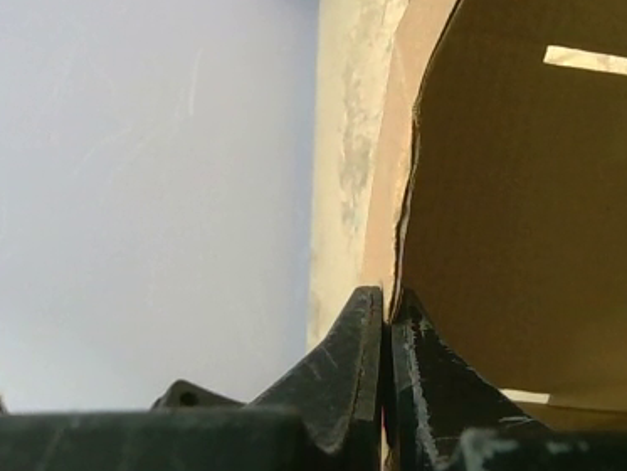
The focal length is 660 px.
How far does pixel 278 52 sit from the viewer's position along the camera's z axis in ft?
2.213

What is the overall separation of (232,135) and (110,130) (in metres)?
0.114

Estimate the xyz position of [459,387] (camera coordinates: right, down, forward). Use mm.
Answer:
(20, 20, 88)

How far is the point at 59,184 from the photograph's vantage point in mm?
645

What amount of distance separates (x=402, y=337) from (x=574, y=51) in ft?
0.321

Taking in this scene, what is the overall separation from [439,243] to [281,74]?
51.7cm

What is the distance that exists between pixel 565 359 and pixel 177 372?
534 millimetres

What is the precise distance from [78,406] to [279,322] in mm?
208

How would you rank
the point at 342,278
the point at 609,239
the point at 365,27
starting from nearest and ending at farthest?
the point at 609,239 < the point at 365,27 < the point at 342,278

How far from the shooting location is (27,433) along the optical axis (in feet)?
0.118

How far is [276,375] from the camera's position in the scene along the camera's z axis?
709 mm

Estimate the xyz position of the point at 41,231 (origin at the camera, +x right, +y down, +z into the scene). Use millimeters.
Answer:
(-251, -4, 646)

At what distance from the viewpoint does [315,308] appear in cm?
65.2

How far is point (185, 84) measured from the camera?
659 mm

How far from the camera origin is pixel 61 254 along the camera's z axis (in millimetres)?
652

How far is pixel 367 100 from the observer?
0.493m

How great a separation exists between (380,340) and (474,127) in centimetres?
8.6

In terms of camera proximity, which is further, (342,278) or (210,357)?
(210,357)

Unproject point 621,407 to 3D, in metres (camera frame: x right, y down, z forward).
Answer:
(0.107, 0.061, 0.221)

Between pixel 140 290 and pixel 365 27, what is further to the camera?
pixel 140 290

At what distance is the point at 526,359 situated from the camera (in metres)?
0.210

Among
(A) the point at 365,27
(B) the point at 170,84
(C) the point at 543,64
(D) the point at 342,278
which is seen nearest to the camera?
(C) the point at 543,64

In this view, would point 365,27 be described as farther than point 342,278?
No
